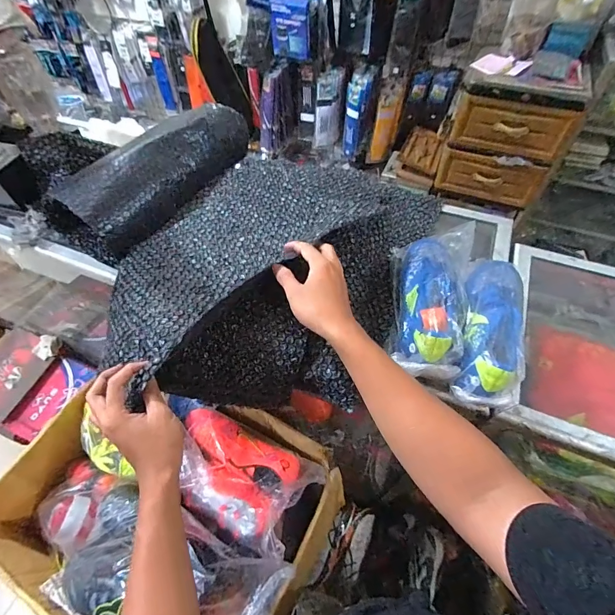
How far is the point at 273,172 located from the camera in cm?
74.2

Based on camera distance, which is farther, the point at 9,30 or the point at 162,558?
the point at 9,30

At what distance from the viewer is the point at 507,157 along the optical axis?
61.42 inches

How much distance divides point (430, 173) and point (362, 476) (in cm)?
137.5

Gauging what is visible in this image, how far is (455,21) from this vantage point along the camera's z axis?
5.184ft

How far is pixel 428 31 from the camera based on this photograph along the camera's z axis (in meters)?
1.625

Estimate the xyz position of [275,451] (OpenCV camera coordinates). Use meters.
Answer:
(-0.066, 0.290, 0.706)

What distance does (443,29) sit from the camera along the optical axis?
1616mm

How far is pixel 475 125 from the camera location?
150.8cm

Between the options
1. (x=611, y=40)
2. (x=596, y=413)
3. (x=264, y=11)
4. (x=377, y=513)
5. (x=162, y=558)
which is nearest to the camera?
(x=162, y=558)

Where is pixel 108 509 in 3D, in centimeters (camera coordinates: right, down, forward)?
(-35.5, 36.0, 61.6)

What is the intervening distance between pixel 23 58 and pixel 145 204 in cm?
36.6

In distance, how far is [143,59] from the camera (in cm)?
225.3

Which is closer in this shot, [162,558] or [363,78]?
[162,558]

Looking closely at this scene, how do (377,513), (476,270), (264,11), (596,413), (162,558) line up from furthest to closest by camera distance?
1. (264,11)
2. (377,513)
3. (596,413)
4. (476,270)
5. (162,558)

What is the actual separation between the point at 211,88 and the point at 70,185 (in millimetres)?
1646

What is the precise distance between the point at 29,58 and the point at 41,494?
2.871 ft

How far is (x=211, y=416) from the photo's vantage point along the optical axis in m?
0.734

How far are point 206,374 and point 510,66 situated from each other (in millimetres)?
1659

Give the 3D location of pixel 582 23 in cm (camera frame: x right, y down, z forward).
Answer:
(105.9, -109.4, 143.2)

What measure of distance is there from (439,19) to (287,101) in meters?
0.818

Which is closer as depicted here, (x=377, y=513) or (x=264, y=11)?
(x=377, y=513)

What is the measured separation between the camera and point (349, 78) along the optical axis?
184.9cm
